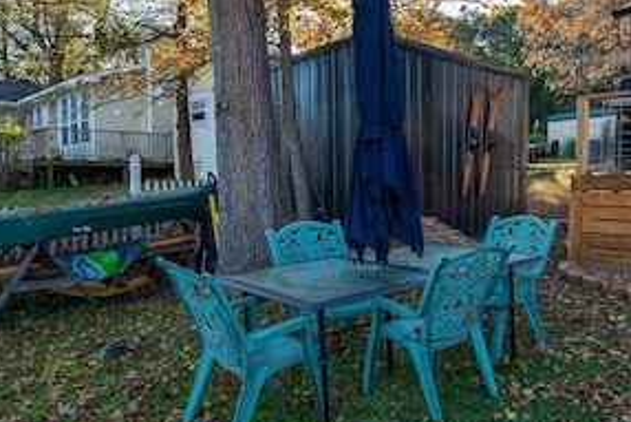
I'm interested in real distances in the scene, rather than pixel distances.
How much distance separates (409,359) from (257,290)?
1.37 metres

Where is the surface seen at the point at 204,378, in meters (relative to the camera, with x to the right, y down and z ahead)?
(-0.59, 0.93, 3.51)

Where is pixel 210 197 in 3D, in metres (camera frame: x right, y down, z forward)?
(-1.24, -0.16, 7.85)

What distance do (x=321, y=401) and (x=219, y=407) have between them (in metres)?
0.79

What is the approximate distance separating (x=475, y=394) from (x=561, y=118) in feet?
94.3

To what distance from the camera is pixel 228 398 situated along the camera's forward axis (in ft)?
12.8

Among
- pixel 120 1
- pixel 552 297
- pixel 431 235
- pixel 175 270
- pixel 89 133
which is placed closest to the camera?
pixel 175 270

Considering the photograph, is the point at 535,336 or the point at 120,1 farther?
the point at 120,1

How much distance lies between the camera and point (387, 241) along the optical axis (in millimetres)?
3885

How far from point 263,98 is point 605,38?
1667 cm

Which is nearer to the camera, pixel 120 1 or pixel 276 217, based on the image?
pixel 276 217

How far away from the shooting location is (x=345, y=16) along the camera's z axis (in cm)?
1009

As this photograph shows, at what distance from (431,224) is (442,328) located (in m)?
4.78

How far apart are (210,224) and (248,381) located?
4817 mm

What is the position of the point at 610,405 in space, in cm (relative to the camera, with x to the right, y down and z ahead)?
(172, 113, 341)

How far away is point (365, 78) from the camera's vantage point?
3.92 metres

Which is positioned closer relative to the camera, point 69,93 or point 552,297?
point 552,297

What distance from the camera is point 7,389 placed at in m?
4.46

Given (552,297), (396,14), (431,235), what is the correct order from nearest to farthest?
(552,297), (431,235), (396,14)

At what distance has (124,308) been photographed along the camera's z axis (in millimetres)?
6490

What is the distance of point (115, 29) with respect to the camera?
11.3 metres

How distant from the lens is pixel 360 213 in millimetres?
3934

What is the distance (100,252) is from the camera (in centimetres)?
643
